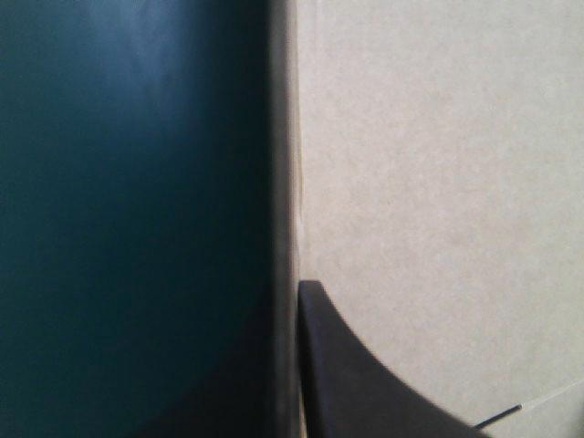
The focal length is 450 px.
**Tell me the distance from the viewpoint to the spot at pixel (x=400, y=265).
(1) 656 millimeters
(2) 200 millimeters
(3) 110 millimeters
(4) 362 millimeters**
(2) 200 millimeters

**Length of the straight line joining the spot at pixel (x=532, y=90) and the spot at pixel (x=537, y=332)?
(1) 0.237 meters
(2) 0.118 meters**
(2) 0.118 meters

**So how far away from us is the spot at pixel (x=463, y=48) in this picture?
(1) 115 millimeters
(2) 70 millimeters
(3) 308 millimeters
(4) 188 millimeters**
(4) 188 millimeters

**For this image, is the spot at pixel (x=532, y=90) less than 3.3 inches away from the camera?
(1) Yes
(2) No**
(2) No

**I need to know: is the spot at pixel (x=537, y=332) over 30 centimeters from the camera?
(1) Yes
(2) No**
(2) No

